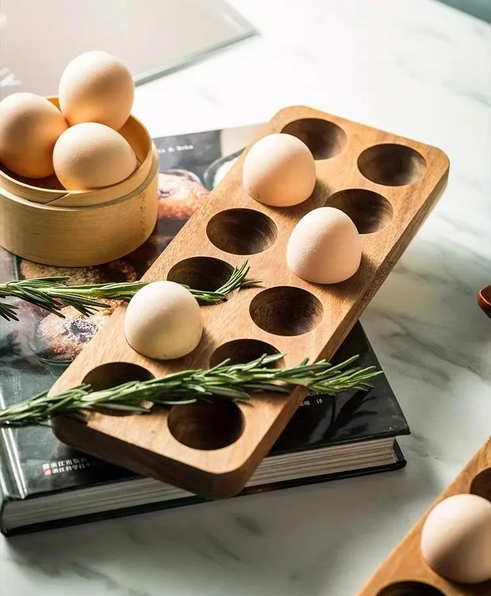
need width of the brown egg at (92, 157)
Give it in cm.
4.0

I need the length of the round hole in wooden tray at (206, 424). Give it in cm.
4.3

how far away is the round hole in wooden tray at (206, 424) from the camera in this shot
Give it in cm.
75.0

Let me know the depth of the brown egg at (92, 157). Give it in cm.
79.6

